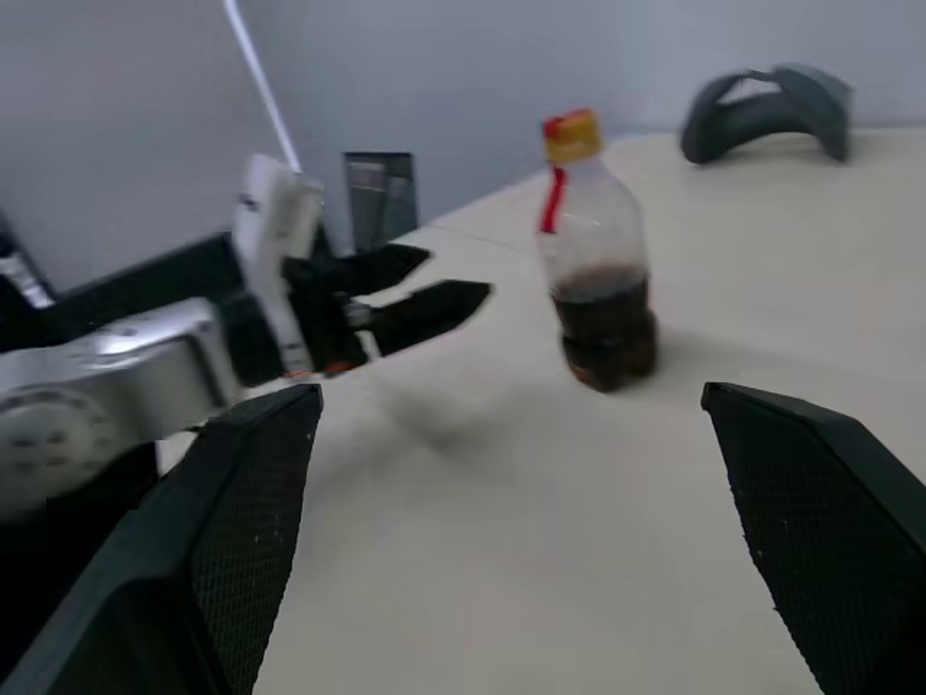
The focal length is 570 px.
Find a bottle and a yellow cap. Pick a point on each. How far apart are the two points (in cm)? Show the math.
Bottle: at (593, 245), depth ≈ 30.7 cm
Yellow cap: at (573, 138), depth ≈ 29.5 cm
Gap in the image plane ≈ 5.5 cm
Depth gap = 30.7 − 29.5 = 1.2 cm
Straight-line distance = √(gap in the image plane² + depth gap²) = √(5.5² + 1.2²) = 5.6 cm
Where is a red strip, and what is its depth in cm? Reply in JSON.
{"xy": [547, 225], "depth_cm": 31.3}
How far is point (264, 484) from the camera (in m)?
0.07
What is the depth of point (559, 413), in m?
0.34
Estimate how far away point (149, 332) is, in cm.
27.5
